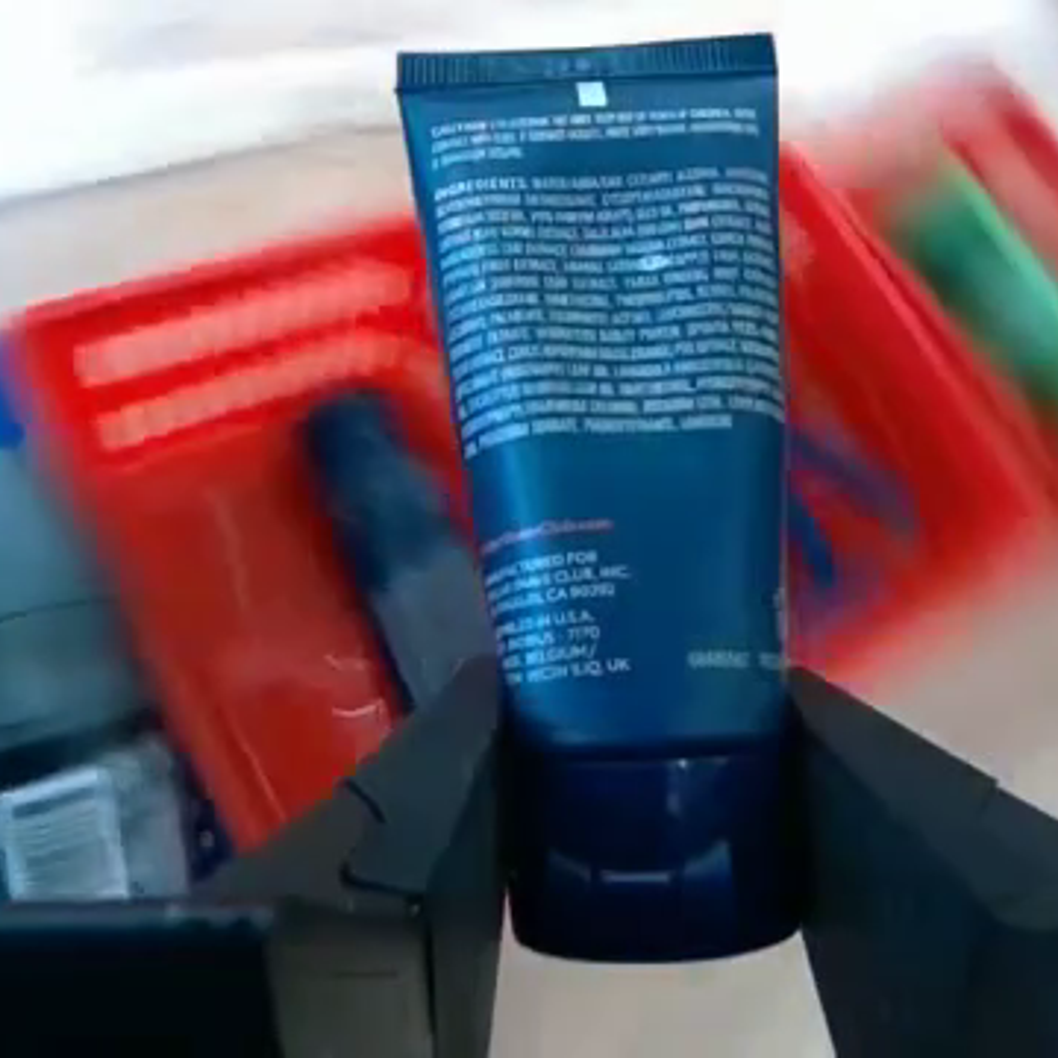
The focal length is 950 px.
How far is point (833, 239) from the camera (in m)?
0.30
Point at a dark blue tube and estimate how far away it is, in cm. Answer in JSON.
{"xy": [606, 442], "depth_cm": 8.8}
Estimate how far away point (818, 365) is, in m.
0.31
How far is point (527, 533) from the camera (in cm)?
8.8
